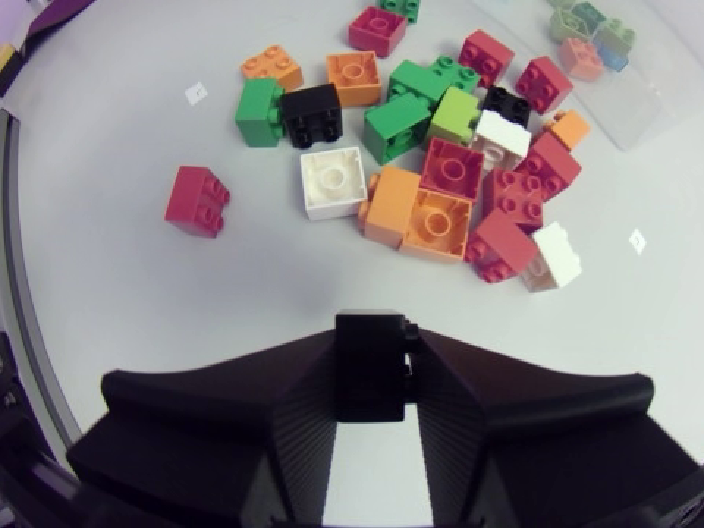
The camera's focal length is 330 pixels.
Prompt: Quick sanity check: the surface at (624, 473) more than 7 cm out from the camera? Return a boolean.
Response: False

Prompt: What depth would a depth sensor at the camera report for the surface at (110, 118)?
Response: 20.7 cm

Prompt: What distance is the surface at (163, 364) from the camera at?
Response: 17.3 cm

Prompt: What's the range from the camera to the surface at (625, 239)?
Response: 18.0 cm

